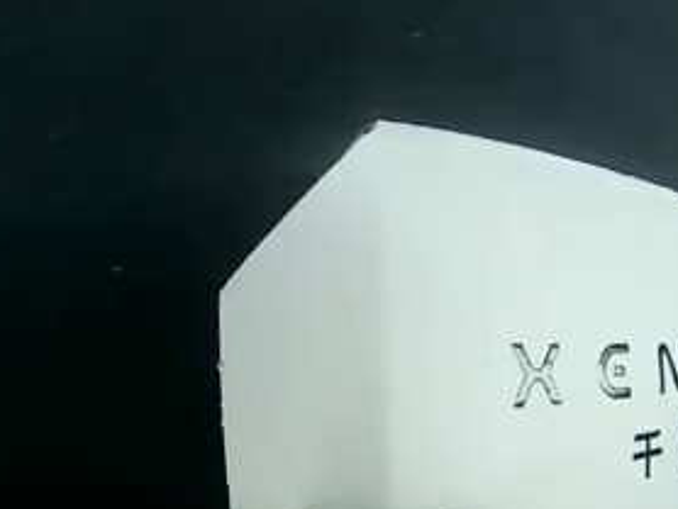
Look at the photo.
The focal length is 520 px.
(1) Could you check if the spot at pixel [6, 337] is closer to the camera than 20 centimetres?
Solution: yes
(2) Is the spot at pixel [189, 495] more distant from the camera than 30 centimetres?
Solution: no
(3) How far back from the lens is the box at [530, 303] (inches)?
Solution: 4.8
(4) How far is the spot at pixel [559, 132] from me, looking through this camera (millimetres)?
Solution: 188
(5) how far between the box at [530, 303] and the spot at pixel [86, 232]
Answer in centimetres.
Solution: 12.2
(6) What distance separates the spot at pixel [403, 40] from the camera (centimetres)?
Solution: 17.6
